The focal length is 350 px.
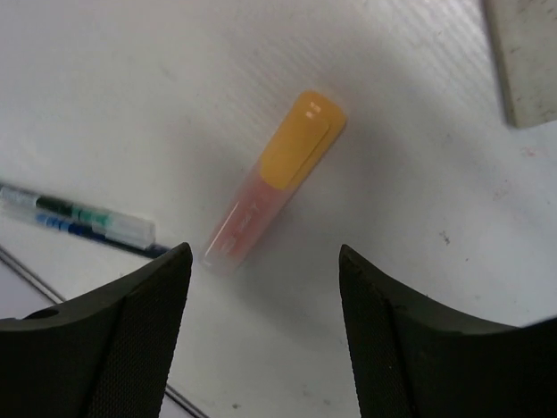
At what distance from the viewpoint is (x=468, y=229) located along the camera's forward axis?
16.8cm

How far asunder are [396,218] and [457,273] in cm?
4.4

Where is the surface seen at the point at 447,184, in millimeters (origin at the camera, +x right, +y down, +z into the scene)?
(78, -11, 161)

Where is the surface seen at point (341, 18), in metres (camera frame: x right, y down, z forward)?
(0.026, -0.079, 0.145)

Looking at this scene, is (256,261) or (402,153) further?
(256,261)

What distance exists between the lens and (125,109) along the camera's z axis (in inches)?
7.49

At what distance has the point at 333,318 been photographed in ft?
0.698

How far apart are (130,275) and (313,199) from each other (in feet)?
0.337

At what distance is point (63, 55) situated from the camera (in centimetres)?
18.7

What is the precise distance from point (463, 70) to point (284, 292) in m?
0.149

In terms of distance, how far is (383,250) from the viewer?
18.4cm

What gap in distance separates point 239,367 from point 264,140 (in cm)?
17.2

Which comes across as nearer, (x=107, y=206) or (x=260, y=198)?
(x=260, y=198)

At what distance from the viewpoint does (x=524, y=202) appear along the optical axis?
0.510ft

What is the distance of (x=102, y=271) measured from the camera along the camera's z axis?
0.252 m

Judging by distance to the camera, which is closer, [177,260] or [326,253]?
[177,260]

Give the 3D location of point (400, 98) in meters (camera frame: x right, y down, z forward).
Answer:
(0.053, -0.048, 0.152)

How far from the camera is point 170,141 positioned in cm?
19.1

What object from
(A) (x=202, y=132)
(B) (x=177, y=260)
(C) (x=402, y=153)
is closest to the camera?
(B) (x=177, y=260)

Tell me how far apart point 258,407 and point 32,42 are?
285 mm

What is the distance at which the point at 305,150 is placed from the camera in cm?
15.8

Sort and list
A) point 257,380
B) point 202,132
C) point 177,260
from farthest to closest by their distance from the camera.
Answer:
point 257,380 > point 202,132 > point 177,260

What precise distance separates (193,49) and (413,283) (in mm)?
164
